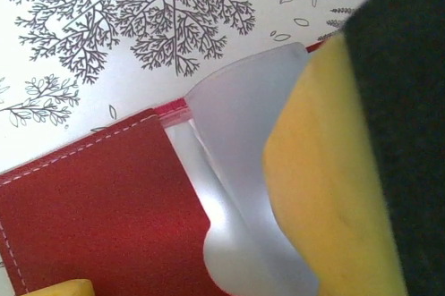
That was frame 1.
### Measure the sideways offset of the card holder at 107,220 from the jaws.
left: 1.1 inches

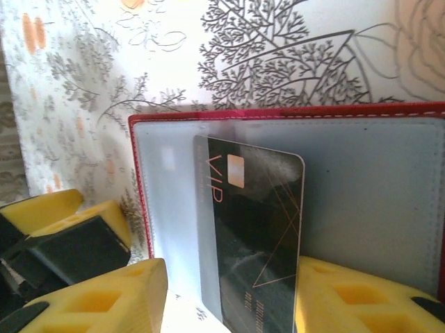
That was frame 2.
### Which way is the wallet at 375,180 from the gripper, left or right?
right

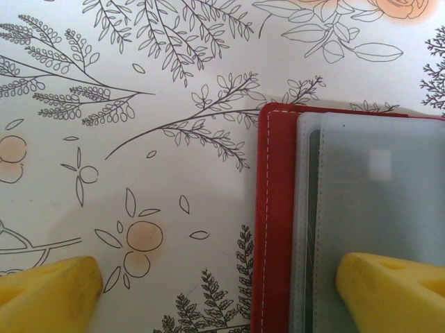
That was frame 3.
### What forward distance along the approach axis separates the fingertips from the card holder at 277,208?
~0.4 inches

